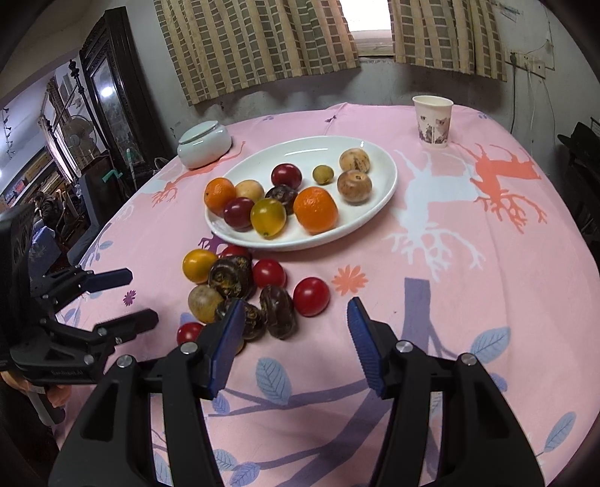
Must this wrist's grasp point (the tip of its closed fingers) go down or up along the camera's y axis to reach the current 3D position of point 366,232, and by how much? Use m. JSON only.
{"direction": "up", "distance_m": 0.049}

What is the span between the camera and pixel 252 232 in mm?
270

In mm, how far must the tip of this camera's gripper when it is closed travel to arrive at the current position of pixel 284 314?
39

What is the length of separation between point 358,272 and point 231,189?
0.18m

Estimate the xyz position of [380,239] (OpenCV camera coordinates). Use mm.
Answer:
(86, -6, 228)

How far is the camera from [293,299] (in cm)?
18.8

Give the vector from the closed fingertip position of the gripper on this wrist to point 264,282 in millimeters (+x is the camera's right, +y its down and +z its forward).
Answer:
(-30, -3, 77)

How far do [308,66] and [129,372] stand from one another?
40.47 inches

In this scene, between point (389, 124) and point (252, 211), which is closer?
point (252, 211)

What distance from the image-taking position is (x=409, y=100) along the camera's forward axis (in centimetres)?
77.4

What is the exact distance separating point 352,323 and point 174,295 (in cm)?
22.1

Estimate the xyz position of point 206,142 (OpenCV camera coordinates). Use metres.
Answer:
(-0.207, -0.232, 0.460)

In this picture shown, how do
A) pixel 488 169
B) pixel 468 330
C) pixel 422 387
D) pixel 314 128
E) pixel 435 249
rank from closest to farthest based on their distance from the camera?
pixel 422 387 → pixel 468 330 → pixel 435 249 → pixel 488 169 → pixel 314 128

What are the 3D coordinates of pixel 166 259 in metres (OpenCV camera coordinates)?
(-0.187, 0.020, 0.293)

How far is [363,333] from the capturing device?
9.3 centimetres

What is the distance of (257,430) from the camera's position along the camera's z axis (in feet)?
0.43

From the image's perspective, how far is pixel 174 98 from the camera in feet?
3.57

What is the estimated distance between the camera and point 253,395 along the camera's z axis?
0.15 meters

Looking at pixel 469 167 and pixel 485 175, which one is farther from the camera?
pixel 469 167

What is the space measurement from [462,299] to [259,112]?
1.21 meters

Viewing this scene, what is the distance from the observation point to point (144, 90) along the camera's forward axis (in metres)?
1.00

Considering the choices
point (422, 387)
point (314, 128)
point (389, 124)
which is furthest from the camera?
point (314, 128)

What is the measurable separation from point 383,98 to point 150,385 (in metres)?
1.12

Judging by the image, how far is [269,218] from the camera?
23.9 centimetres

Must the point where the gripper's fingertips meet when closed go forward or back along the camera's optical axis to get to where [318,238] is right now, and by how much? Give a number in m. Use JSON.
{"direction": "forward", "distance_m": 0.071}

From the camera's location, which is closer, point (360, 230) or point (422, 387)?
point (422, 387)

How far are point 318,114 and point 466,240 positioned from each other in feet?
1.63
